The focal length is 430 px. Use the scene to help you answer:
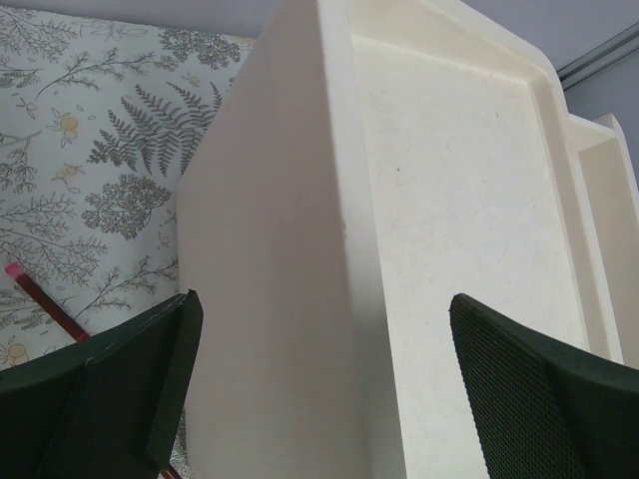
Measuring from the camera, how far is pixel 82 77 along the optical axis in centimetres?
39.2

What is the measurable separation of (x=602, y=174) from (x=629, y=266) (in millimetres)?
81

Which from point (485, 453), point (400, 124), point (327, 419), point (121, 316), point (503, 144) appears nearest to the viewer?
point (485, 453)

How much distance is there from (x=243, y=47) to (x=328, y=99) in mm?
367

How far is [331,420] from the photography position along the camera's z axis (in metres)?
0.143

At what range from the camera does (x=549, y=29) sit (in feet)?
1.908

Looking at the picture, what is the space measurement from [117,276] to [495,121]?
317mm

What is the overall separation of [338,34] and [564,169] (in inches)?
6.89

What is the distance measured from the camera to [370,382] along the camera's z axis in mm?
130

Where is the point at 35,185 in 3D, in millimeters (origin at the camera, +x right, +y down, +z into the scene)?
(-235, -45, 359)

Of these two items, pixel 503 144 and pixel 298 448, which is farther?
pixel 503 144

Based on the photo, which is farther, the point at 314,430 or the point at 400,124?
the point at 400,124

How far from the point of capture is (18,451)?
64mm

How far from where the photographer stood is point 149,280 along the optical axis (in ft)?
1.241

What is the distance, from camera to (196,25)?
0.444 m

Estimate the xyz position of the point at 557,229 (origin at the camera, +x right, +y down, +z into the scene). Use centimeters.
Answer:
(14.0, -0.6, 24.8)

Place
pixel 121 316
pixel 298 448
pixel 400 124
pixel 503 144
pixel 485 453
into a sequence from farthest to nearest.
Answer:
pixel 121 316
pixel 503 144
pixel 400 124
pixel 298 448
pixel 485 453

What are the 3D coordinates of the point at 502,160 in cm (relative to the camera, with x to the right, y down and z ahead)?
(10.3, -4.4, 23.8)

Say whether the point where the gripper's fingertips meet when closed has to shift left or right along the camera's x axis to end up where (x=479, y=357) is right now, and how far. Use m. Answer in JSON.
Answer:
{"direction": "right", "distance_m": 0.043}

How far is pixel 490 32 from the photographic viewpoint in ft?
0.743

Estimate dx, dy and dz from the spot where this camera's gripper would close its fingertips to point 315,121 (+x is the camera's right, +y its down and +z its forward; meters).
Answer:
(-0.003, -0.063, 0.006)

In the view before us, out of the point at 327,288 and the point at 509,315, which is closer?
the point at 327,288

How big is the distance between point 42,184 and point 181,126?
0.427 ft

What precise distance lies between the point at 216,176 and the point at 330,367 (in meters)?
0.173

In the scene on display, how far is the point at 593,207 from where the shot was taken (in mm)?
364

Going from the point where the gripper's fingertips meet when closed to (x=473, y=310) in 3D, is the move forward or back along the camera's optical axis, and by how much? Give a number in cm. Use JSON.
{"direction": "back", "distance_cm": 2.7}

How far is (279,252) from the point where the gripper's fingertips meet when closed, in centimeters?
4.1
